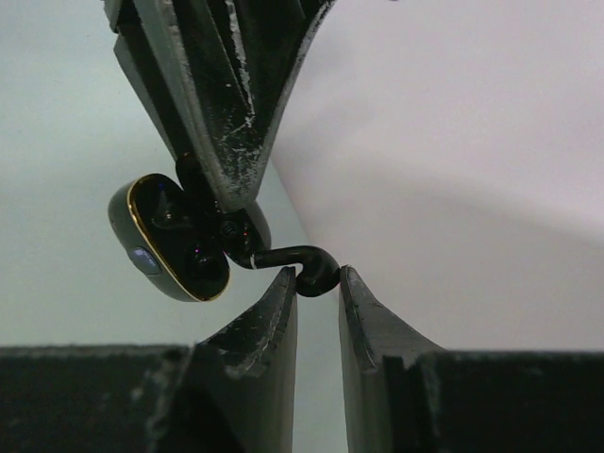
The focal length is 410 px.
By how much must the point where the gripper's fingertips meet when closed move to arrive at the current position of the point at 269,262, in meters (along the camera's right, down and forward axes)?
(-0.019, -0.004, 0.005)

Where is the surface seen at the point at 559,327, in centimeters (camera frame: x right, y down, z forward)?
(33.8, 13.2, 51.3)

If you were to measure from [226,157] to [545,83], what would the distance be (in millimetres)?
459

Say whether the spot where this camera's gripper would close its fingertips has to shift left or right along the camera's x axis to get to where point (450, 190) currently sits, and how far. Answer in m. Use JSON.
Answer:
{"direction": "right", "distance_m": 0.196}

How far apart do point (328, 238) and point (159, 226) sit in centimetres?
52.2

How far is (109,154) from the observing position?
17.56 inches

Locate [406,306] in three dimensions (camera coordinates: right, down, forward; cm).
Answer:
(16.1, 12.3, 61.9)

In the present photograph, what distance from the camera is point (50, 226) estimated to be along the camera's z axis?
0.37 meters

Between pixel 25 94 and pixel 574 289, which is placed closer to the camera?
pixel 25 94

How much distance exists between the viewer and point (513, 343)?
0.55 meters

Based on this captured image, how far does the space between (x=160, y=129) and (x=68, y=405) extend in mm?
150

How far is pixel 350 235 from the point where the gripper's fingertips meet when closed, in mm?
494

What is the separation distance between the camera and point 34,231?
0.36 metres

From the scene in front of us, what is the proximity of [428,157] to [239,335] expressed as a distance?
513 mm

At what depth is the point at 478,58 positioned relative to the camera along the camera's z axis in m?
0.48

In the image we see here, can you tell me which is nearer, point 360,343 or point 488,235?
point 360,343

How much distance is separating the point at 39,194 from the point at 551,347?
621 mm

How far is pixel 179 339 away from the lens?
1.419 feet

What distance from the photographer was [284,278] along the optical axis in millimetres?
127

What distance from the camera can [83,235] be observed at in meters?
0.40

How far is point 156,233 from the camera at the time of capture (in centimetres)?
14.6

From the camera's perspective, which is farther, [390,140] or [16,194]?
[390,140]

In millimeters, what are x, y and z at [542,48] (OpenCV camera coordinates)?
(273, -202, 445)

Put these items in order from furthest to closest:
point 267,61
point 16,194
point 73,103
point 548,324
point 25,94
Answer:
point 548,324 > point 73,103 > point 25,94 > point 16,194 > point 267,61

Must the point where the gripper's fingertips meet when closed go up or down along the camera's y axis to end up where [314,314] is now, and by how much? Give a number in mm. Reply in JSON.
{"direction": "down", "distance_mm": 117}

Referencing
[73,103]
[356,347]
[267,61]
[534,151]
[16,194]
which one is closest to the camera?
[356,347]

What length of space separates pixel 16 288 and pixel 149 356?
0.38 metres
